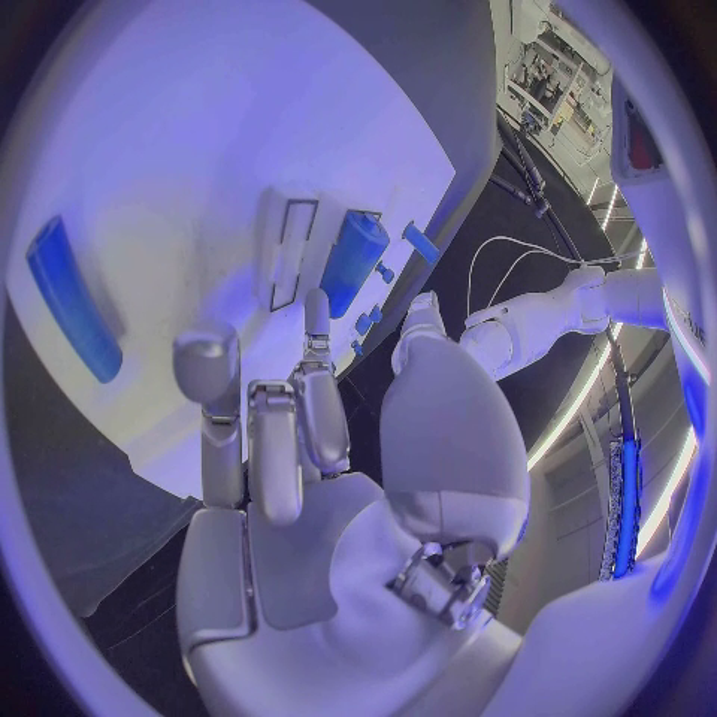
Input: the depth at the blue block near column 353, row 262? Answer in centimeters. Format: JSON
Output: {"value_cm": 11.4}
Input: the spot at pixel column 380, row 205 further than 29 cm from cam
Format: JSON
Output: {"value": false}
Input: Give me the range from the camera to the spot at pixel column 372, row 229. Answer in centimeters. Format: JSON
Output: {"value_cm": 10.7}
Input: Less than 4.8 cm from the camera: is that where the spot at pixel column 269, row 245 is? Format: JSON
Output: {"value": false}
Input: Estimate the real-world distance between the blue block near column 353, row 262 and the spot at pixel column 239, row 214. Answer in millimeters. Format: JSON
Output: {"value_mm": 66}
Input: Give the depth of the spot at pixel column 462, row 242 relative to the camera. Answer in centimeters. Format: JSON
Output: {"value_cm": 59.6}
